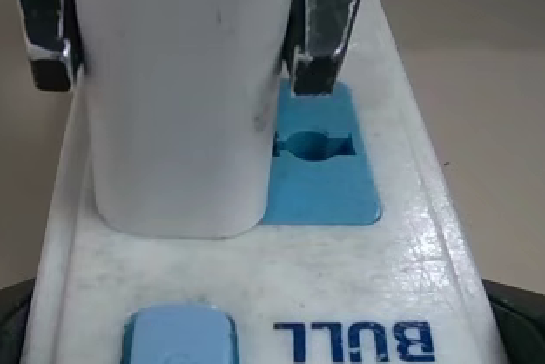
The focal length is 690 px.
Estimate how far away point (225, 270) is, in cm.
8.6
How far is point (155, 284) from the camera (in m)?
0.084
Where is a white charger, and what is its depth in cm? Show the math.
Location: (171, 18)
Opposite edges: (80, 31), (284, 31)
Size in the image = 284 - 80 = 204 px
Real size ≈ 2.1 cm
Depth = focal length * real size / size in the image = 690 * 2.1 / 204 = 7.1 cm
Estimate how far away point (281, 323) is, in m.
0.081
